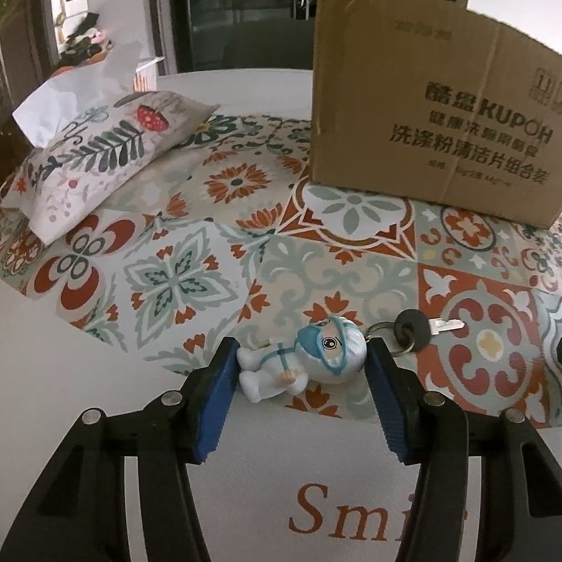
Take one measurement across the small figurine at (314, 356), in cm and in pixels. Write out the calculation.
Physical size ≈ 5.0 cm
Edge pixels: (240, 382), (365, 339)
Size in the image = √((365 - 240)² + (382 - 339)²) = 132 px
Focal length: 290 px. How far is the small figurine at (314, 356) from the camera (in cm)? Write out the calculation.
Depth = focal length · physical size / size in the image = 290 · 5.0 / 132 = 11.0 cm
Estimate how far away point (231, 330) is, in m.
0.139
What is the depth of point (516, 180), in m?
0.166
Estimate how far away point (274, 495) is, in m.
0.092
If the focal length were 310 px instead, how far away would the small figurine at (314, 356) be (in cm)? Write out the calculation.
Depth = focal length · physical size / size in the image = 310 · 5.0 / 132 = 11.7 cm
